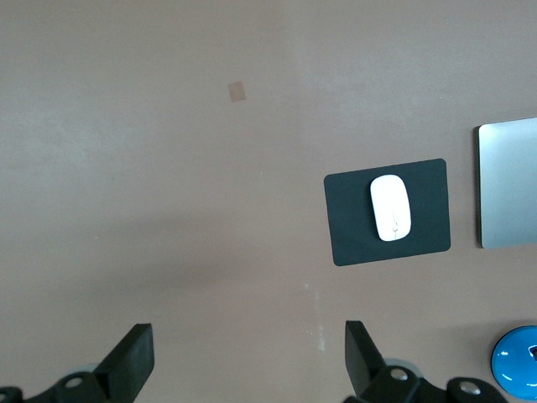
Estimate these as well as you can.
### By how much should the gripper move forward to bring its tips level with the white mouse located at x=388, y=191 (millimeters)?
Roughly 374mm.

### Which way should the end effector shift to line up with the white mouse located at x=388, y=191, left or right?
Right!

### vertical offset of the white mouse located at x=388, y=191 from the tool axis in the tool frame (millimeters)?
Up by 53mm.

